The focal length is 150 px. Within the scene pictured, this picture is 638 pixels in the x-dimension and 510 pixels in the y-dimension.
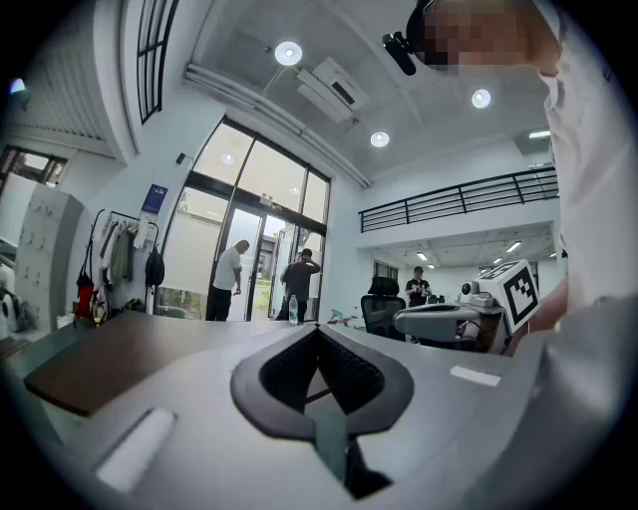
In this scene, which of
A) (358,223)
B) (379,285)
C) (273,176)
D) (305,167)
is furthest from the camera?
(358,223)

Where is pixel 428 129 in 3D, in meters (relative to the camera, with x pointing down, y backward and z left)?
(-3.435, -2.974, -3.027)

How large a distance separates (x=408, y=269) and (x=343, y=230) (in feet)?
15.065

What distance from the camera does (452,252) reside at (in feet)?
15.086

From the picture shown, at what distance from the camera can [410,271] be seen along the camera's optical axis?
670.7 centimetres

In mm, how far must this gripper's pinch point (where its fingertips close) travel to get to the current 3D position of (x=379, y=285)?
1399

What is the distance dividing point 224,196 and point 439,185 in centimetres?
517.8

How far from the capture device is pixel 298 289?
2127 millimetres

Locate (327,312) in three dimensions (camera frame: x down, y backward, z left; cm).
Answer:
(154.1, -372.6, -19.7)

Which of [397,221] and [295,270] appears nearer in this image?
[295,270]

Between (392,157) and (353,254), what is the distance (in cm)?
352.7

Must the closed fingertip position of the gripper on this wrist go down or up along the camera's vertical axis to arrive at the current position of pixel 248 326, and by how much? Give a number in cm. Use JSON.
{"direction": "down", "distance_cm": 41.7}

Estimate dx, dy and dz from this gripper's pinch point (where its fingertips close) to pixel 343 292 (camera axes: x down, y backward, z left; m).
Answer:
(1.084, -4.080, -0.664)

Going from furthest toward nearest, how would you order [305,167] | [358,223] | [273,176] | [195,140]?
[358,223] > [305,167] > [273,176] > [195,140]

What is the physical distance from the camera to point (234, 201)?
2.614m

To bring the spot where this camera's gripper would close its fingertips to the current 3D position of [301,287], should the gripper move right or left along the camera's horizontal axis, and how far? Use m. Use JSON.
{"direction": "left", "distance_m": 0.274}

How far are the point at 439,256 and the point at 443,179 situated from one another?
3.250 metres

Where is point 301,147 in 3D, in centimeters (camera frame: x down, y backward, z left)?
(-275.5, -349.6, 47.9)

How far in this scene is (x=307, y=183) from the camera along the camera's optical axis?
398.1 cm

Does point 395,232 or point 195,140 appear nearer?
point 195,140

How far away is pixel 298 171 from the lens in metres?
3.850

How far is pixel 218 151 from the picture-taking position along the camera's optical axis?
2.404m

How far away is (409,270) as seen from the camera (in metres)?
6.749

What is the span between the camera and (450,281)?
5.770m

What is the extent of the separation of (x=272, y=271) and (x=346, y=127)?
458.6 centimetres

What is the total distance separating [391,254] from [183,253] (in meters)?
6.274

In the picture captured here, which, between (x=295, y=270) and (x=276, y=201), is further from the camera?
(x=276, y=201)
